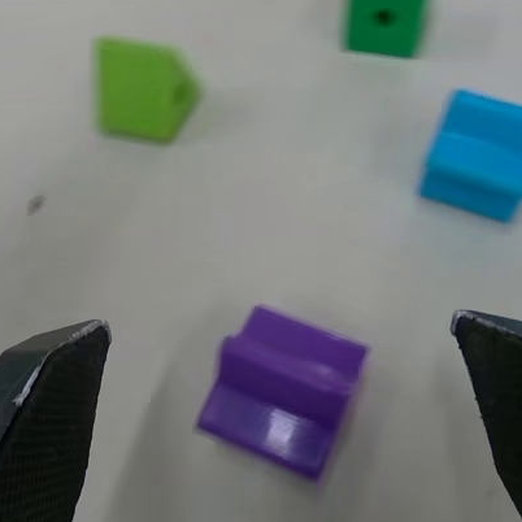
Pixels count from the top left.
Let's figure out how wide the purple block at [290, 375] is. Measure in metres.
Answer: About 0.030 m.
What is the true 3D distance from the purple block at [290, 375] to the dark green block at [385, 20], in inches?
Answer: About 5.7 in.
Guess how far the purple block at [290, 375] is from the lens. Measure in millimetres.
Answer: About 111 mm.
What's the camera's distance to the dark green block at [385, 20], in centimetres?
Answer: About 18.4 cm.
